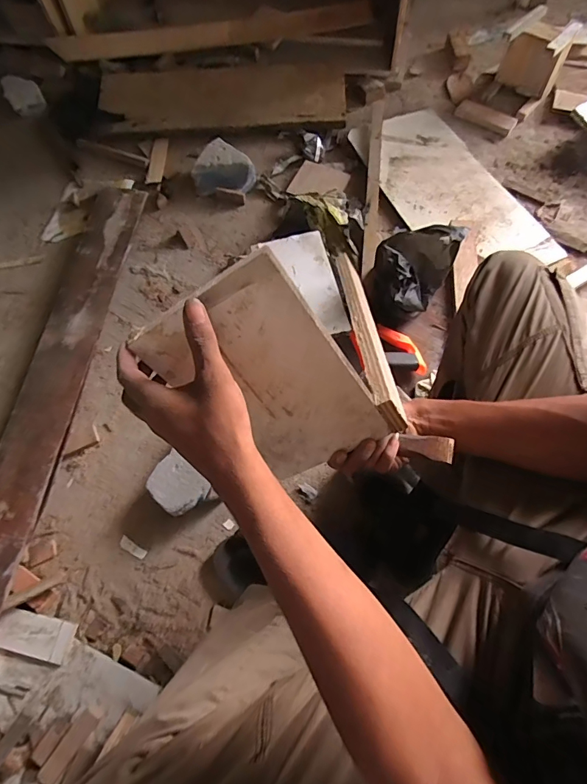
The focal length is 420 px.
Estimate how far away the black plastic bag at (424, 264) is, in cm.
81.7
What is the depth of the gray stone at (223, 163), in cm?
103.6
